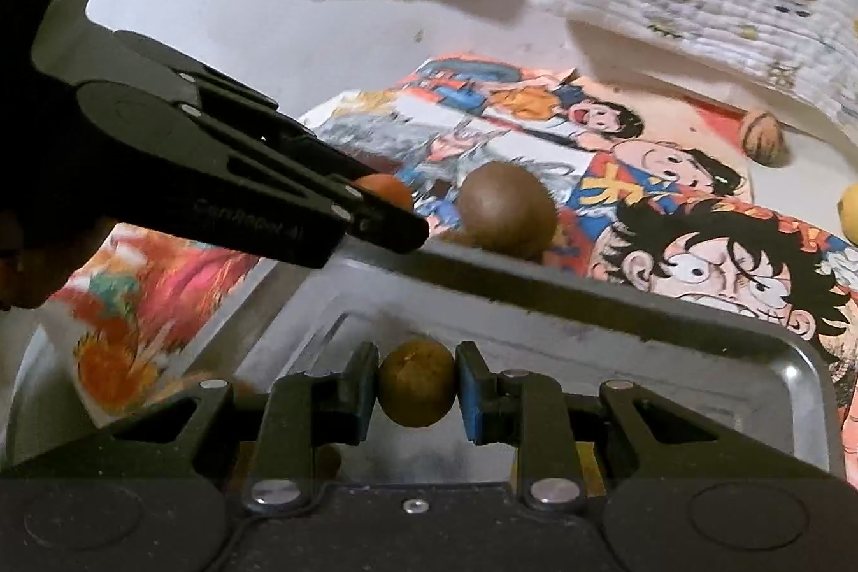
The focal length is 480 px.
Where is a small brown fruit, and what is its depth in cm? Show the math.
Position in the image: (419, 371)
Opposite edges: (415, 427), (419, 339)
Apparent span = sqrt((419 - 415)^2 + (427 - 339)^2) = 88 px
Physical span: about 2.6 cm
Distance = focal length * physical span / apparent span = 480 * 2.6 / 88 = 14.2 cm
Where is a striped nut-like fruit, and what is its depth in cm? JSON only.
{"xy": [762, 141], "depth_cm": 35.4}
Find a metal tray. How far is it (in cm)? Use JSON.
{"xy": [748, 374], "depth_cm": 19.0}
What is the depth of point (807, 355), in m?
0.18
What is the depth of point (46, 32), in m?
0.09
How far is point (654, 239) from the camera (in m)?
0.29
